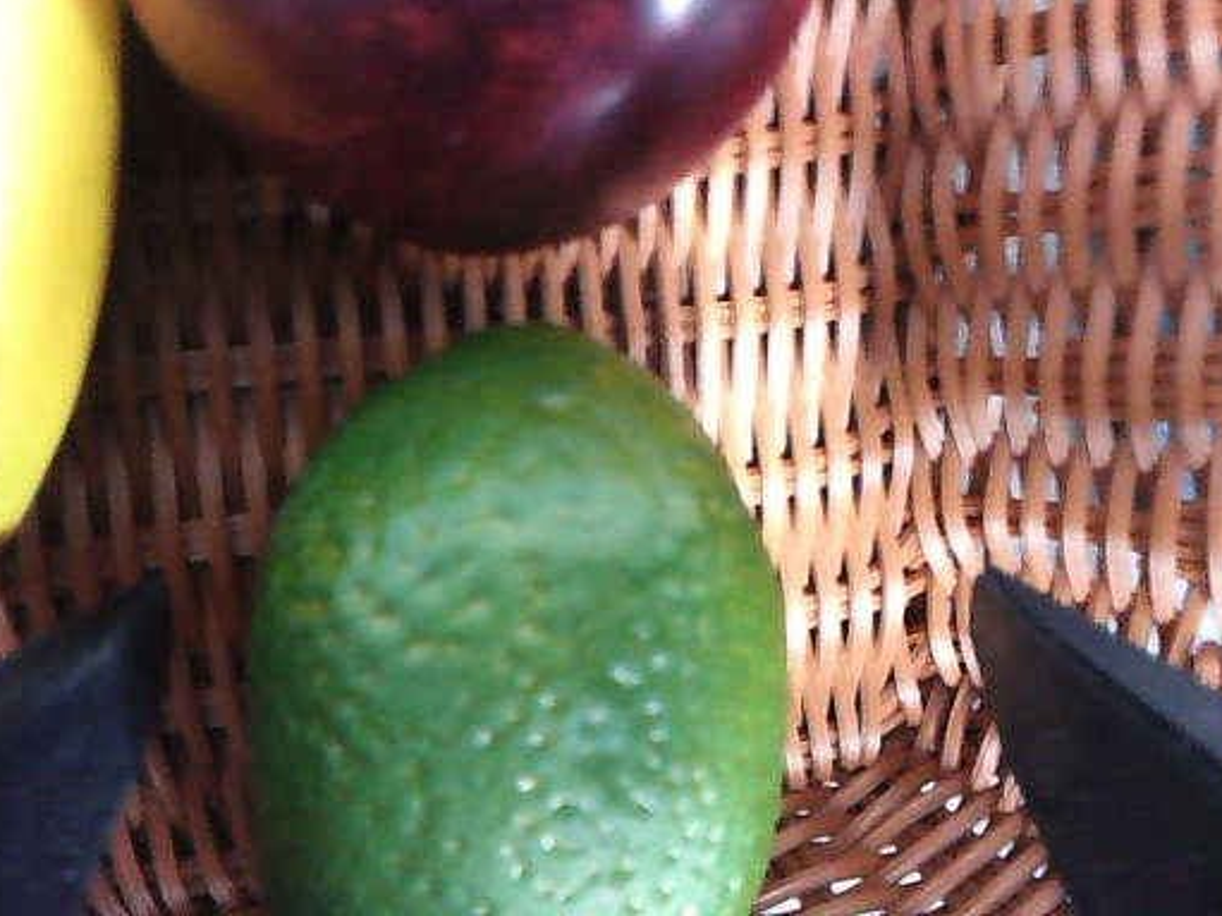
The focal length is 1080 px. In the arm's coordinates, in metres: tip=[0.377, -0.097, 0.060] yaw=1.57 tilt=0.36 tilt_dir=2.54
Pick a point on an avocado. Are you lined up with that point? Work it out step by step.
Avocado: pixel (522, 642)
Spot straight below the gripper: (583, 603)
Gap right in the picture ≈ -0.011 m
Gap up in the picture ≈ 0.004 m
Picture right, in the arm's axes = (cos(yaw), sin(yaw)) = (cos(1.57), sin(1.57)) = (0.001, 1.000)
Picture up, in the arm's axes = (-sin(yaw), cos(yaw)) = (-1.000, 0.001)
Move = gap right × picture right + gap up × picture up = -0.011 × (0.001, 1.000) + 0.004 × (-1.000, 0.001) = (-0.004, -0.011) m
Target = tip + move = (0.377, -0.097) + (-0.004, -0.011) = (0.373, -0.108) m
Distance to move = √((-0.004)² + (-0.011)²) = 0.012 m
Lined up (within 0.02 m)? 0.012 < 0.02, so yes
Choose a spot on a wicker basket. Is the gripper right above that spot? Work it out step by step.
Wicker basket: pixel (1036, 247)
Spot straight below the gripper: (583, 603)
Gap right in the picture ≈ 0.059 m
Gap up in the picture ≈ 0.040 m
Picture right, in the arm's axes = (cos(yaw), sin(yaw)) = (cos(1.57), sin(1.57)) = (0.001, 1.000)
Picture up, in the arm's axes = (-sin(yaw), cos(yaw)) = (-1.000, 0.001)
Move = gap right × picture right + gap up × picture up = 0.059 × (0.001, 1.000) + 0.040 × (-1.000, 0.001) = (-0.040, 0.059) m
Target = tip + move = (0.377, -0.097) + (-0.040, 0.059) = (0.337, -0.038) m
Distance to move = √((-0.040)² + 0.059²) = 0.071 m
Lined up (within 0.02 m)? 0.071 ≥ 0.02, so no
